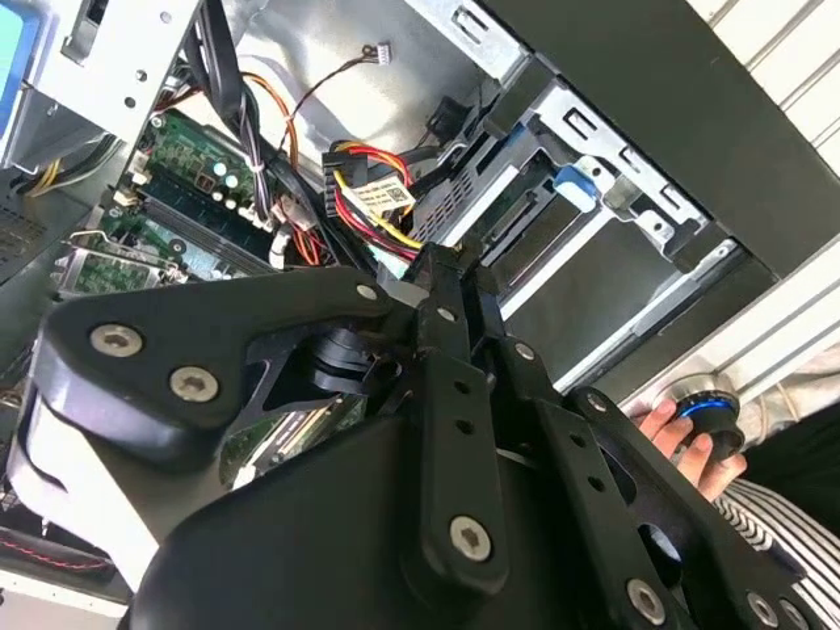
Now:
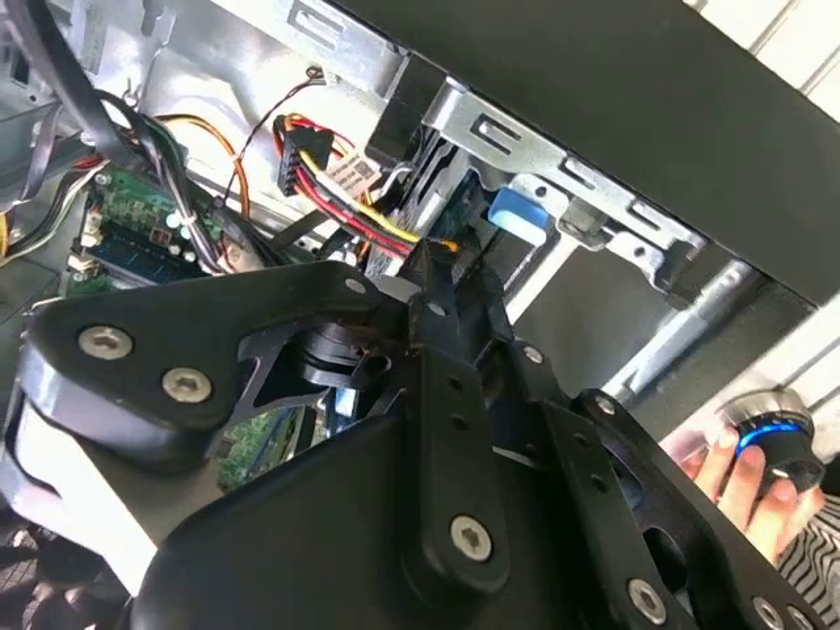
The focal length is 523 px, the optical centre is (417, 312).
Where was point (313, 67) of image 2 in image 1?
[368, 45]
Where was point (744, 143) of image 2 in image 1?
[749, 152]
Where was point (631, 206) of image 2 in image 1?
[663, 190]
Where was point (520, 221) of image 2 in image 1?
[578, 190]
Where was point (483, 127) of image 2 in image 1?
[572, 118]
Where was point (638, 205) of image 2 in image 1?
[668, 189]
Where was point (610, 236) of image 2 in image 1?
[633, 215]
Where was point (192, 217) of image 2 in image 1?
[260, 166]
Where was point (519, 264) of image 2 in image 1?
[564, 228]
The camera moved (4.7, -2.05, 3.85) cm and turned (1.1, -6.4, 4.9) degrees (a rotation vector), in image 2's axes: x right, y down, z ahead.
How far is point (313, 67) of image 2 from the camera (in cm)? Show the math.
Same point in image 1: (368, 45)
Lens distortion: small
Without the rotation = (368, 45) rotated by (-1.1, 6.4, -4.9) degrees = (405, 62)
Disparity in x = 405 - 313 = 92 px
Pixels from centre = 405 - 417 = -12 px
Depth = (focal length · move right - pixels from centre · move ahead) / disparity = (523 · 4.7 - (-12) · 3.85) / 92 = (2458.1 - (-46.2)) / 92 = 2504.3 / 92 = 27.2 cm
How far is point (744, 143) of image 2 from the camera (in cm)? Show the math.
Same point in image 1: (749, 152)
Lens distortion: small
Without the rotation = (749, 152) rotated by (-1.1, 6.4, -4.9) degrees = (819, 118)
Disparity in x = 819 - 744 = 75 px
Pixels from centre = 819 - 417 = 402 px
Depth = (focal length · move right - pixels from centre · move ahead) / disparity = (523 · 4.7 - 402 · 3.85) / 75 = (2458.1 - 1547.7) / 75 = 910.4 / 75 = 12.1 cm
